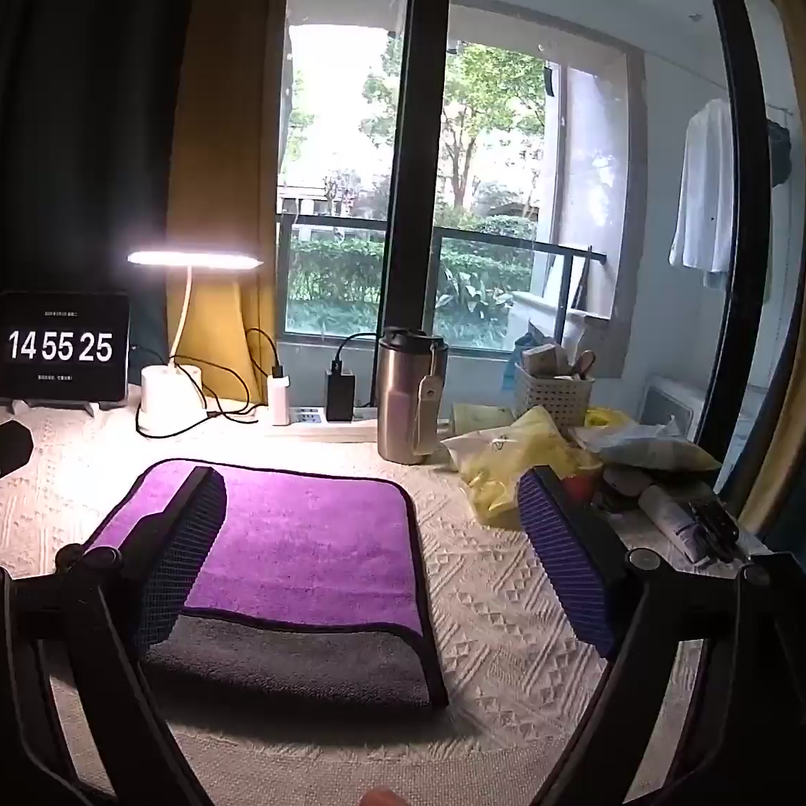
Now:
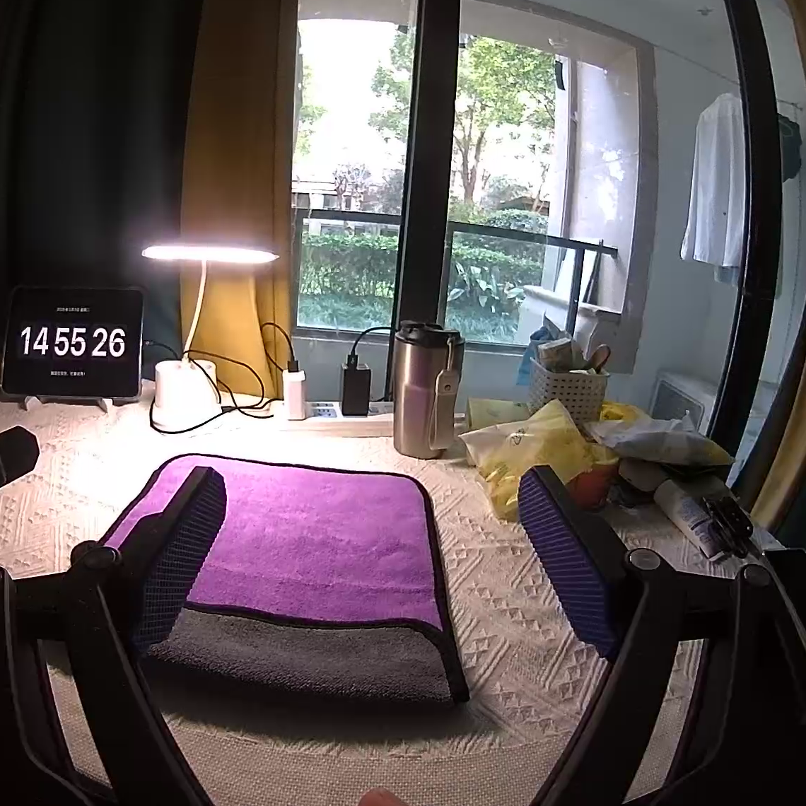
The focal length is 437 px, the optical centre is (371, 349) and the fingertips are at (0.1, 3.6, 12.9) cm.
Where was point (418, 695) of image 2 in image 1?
[396, 699]
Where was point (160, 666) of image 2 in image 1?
[147, 667]
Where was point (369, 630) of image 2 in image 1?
[348, 634]
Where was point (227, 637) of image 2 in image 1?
[207, 639]
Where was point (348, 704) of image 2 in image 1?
[326, 708]
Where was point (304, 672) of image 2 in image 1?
[282, 675]
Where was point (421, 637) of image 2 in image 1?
[401, 642]
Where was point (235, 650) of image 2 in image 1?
[214, 653]
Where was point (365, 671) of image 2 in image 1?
[343, 675]
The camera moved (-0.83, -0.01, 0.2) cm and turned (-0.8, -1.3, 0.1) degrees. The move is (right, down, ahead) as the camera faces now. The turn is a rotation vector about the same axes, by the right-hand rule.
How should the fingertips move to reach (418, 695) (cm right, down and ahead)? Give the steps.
Same point in image 1: (396, 699)
Lens distortion: too large to triangulate
Estimated depth ≈ 19.7 cm
Right of the camera ≈ 2.8 cm
Down from the camera ≈ 20.4 cm
Offset = (right, down, depth) - fingertips = (2.8, 20.4, 19.7) - (0.1, 3.6, 12.9) = (2.7, 16.8, 6.8) cm
Between the fingers? no
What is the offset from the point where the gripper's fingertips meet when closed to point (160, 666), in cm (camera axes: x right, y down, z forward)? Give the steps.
Same point in image 1: (147, 667)
Lens distortion: too large to triangulate
Estimated depth ≈ 19.3 cm
Right of the camera ≈ -13.0 cm
Down from the camera ≈ 19.6 cm
Offset = (right, down, depth) - fingertips = (-13.0, 19.6, 19.3) - (0.1, 3.6, 12.9) = (-13.1, 16.0, 6.4) cm
Between the fingers? no
